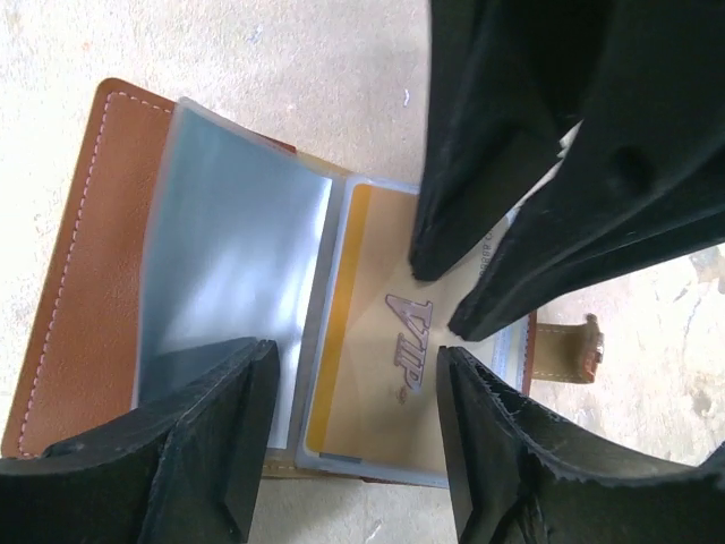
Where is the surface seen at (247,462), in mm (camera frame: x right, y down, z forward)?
(-28, 47, 120)

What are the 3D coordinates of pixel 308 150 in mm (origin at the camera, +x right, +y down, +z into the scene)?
(-19, -43, 175)

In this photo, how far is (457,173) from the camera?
114mm

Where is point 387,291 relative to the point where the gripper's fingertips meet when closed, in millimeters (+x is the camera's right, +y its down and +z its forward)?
(10, -19, 10)

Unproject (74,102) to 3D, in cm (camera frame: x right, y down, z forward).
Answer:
(-8.7, -5.1, 15.0)

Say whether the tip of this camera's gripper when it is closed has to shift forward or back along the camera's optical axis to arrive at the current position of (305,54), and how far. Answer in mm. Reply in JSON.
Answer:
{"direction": "forward", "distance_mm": 32}

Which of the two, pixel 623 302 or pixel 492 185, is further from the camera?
pixel 623 302

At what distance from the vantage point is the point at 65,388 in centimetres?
13.8

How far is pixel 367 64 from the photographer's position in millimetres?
188

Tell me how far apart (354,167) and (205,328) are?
0.079m

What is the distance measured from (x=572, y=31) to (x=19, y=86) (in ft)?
0.495

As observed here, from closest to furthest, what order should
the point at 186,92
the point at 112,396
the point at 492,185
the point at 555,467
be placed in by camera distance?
1. the point at 555,467
2. the point at 492,185
3. the point at 112,396
4. the point at 186,92

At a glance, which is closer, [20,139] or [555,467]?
[555,467]

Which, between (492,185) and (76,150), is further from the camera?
(76,150)

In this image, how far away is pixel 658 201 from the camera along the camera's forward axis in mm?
96

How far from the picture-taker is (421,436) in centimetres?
15.4

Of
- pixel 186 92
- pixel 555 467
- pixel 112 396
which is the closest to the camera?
pixel 555 467

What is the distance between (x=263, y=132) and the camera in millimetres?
170

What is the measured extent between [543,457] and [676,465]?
0.054ft

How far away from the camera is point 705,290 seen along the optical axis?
0.794ft

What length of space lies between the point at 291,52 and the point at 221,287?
3.62 inches

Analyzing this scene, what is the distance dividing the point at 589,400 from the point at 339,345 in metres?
0.122

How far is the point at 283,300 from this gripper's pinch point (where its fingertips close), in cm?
2.9

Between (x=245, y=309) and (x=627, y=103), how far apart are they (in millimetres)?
116

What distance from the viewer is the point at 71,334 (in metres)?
0.140

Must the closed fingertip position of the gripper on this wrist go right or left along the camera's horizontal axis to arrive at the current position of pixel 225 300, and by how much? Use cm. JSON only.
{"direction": "left", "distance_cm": 3.8}

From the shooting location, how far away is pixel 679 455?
0.723 ft
